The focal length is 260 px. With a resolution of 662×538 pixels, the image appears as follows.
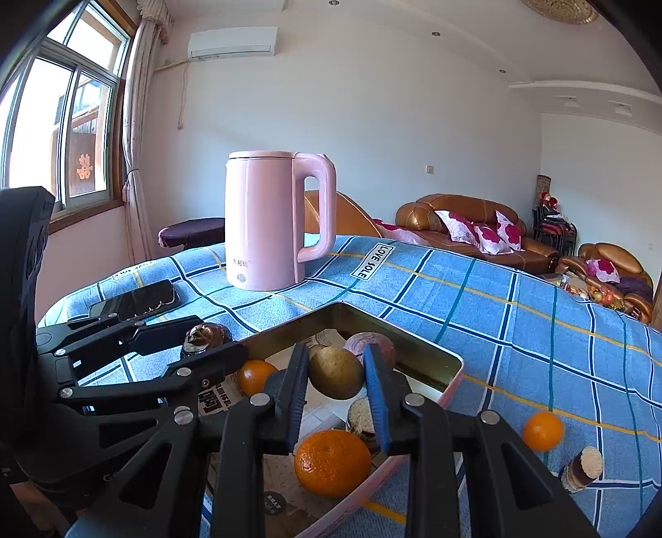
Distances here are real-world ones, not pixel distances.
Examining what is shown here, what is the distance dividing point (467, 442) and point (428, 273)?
34.3 cm

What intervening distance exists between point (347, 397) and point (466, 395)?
0.507 feet

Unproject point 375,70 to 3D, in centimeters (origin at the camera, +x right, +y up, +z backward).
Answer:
(42.1, 215.9, -184.8)

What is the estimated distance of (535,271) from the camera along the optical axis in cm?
216.3

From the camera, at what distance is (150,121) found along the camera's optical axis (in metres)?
1.448

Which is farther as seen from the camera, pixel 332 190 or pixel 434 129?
pixel 434 129

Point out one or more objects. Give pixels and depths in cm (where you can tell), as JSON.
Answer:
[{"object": "box", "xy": [450, 373]}, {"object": "brown-green round fruit", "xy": [335, 373], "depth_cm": 10.7}]

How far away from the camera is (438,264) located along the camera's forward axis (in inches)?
15.28

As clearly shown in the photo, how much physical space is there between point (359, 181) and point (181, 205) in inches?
65.71

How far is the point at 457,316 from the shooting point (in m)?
0.304

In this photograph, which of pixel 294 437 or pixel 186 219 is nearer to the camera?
pixel 294 437

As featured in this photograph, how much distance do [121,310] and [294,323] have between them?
0.904 feet

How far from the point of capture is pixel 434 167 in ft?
7.985

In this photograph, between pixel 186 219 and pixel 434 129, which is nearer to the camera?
pixel 186 219

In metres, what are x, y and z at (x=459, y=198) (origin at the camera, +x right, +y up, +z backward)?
(1.389, 0.964, -2.455)

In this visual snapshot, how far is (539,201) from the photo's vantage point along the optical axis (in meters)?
2.838

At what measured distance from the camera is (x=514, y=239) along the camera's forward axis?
233.1 cm

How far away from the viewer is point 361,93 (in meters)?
1.934
